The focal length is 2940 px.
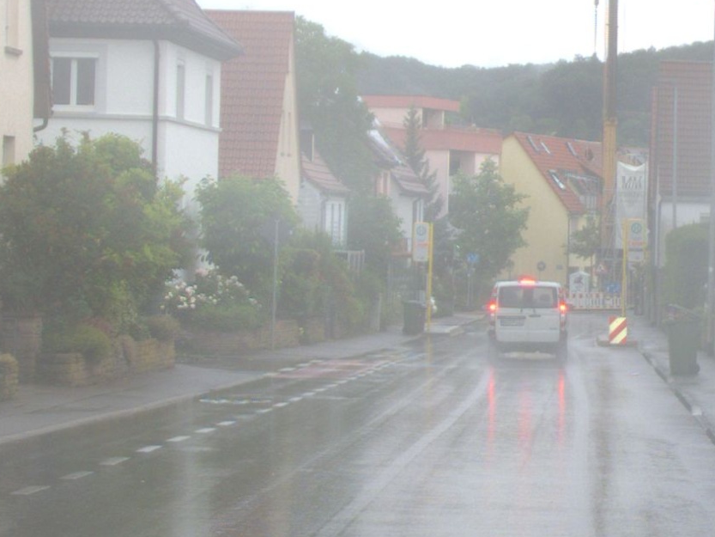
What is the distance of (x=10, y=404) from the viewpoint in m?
34.3

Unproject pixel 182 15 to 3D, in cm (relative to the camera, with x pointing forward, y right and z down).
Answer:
(6565, -388, -557)

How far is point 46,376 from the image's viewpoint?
3844 centimetres

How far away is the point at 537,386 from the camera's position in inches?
2650

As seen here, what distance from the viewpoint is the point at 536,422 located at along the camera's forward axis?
67.2 m

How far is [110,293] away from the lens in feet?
144

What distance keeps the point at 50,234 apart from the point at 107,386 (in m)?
5.26

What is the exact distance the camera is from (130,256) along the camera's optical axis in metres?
44.3

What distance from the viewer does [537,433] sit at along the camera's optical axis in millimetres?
67187

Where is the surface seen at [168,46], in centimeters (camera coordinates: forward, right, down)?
(6614, -423, -493)

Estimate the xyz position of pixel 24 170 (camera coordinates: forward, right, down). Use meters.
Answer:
(48.54, -5.45, -1.59)

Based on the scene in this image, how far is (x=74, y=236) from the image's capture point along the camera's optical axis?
43.5 m

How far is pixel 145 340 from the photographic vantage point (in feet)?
152

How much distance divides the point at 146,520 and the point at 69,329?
3.17 metres

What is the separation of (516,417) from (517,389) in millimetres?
615
